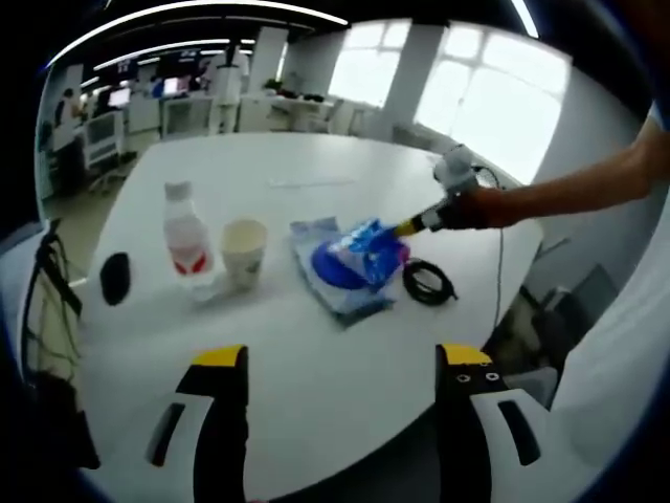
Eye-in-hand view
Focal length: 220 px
depth at the paper cup seen at [242, 249]	27.0 cm
camera-to-spot at [334, 351] distance	27.2 cm
the spot at [427, 179] depth value	97.5 cm
the spot at [300, 196] or the spot at [253, 209] farther away	The spot at [300, 196]
depth reading for the spot at [359, 66]	305.9 cm
the spot at [442, 304] range from camera	38.3 cm
real distance the spot at [395, 375] to the paper cup seen at [242, 249]	26.5 cm
